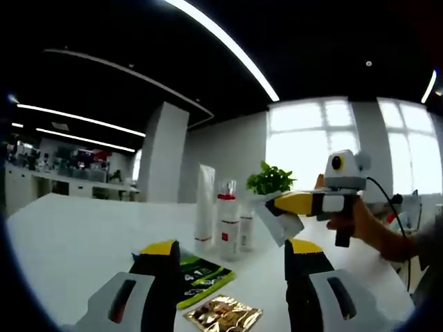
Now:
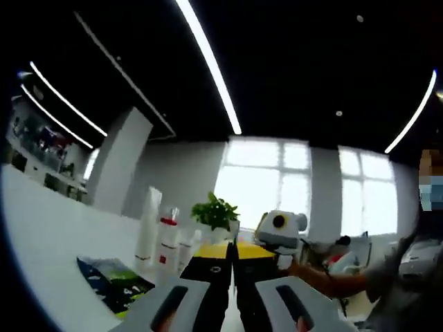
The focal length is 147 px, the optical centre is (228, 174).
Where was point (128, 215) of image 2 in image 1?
[184, 202]
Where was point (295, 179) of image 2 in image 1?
[343, 137]
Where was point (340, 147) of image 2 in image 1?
[379, 99]
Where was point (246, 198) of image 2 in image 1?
[298, 164]
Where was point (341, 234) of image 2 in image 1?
[393, 192]
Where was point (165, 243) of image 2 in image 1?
[225, 219]
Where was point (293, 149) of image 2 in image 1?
[333, 106]
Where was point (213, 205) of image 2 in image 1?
[267, 174]
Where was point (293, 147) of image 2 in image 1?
[334, 104]
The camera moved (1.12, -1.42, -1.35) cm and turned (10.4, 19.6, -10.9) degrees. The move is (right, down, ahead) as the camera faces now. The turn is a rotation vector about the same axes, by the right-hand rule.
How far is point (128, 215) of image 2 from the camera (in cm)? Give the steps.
Match in image 1: (184, 202)
Lens distortion: too large to triangulate
Estimated depth ≈ 277.8 cm
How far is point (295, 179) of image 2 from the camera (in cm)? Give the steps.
Match in image 1: (343, 137)
Lens distortion: too large to triangulate
Estimated depth ≈ 243.5 cm
